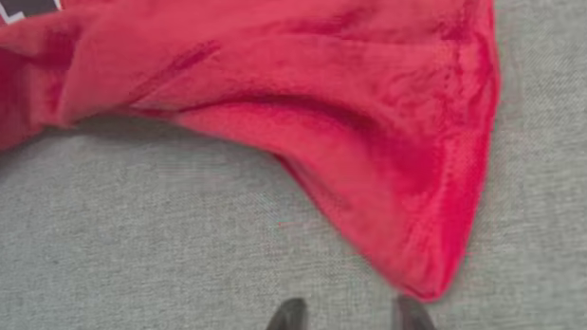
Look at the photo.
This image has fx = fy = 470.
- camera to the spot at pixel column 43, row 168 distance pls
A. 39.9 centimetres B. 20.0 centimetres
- B.
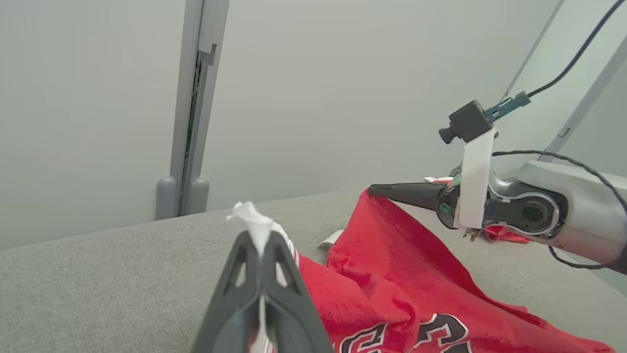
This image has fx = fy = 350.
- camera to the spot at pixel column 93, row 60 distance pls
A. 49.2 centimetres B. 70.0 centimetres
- A.
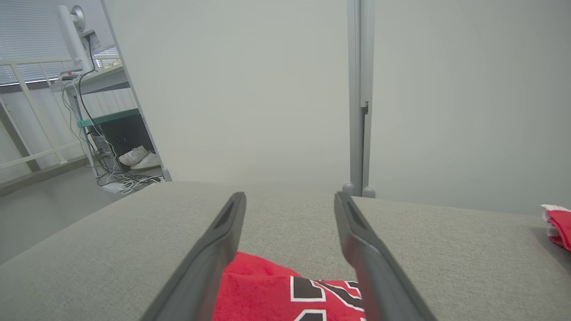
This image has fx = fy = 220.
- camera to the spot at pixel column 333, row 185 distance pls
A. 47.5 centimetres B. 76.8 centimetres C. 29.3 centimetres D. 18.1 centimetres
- B.
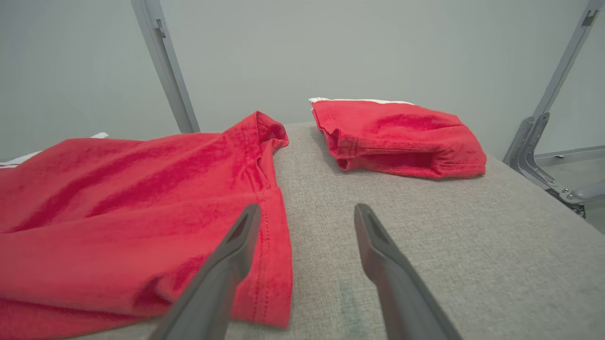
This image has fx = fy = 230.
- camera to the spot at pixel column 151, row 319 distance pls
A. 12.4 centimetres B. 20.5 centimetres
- A.
